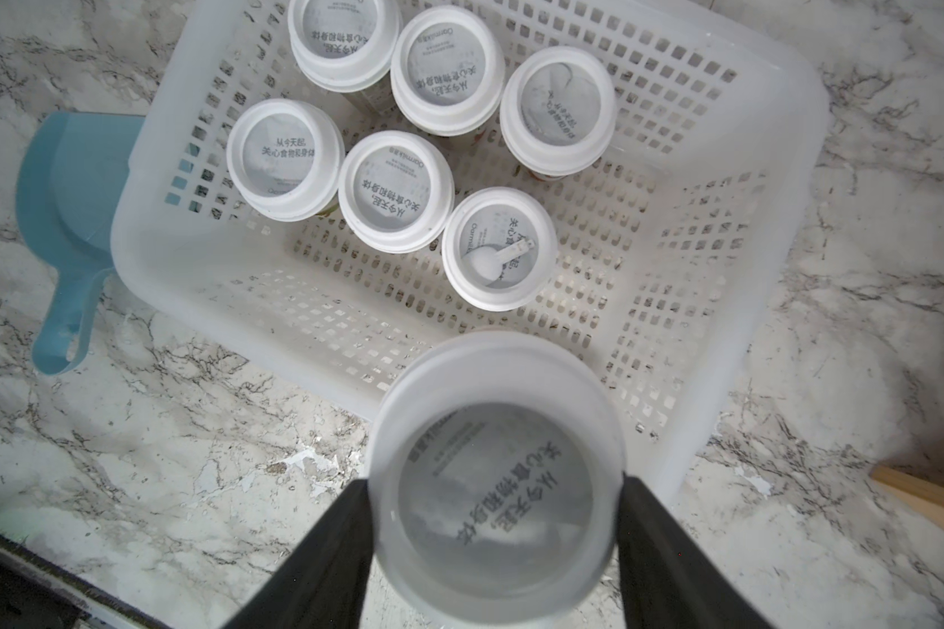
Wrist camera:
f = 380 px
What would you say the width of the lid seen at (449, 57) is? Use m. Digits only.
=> 0.066
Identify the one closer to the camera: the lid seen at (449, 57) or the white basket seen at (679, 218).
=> lid
